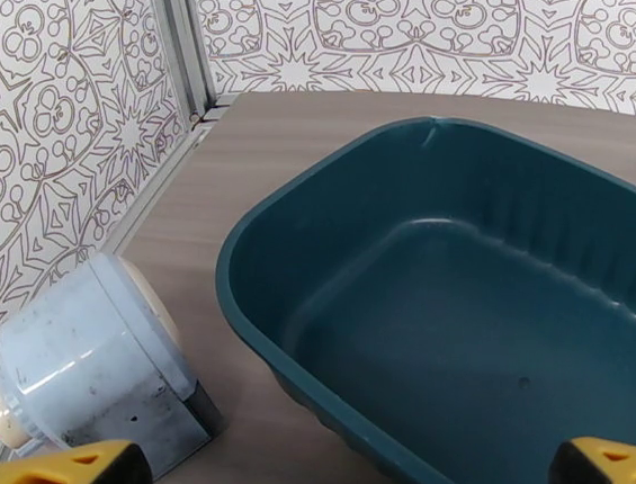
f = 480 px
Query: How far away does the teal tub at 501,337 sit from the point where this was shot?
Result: 21.3 centimeters.
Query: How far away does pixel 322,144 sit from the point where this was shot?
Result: 36.2 centimeters.
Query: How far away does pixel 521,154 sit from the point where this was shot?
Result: 21.7 centimeters.
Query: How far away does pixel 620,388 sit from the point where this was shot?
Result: 18.0 centimeters.
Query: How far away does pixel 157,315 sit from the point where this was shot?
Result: 14.6 centimeters.
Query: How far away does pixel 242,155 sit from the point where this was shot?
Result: 36.1 centimeters.
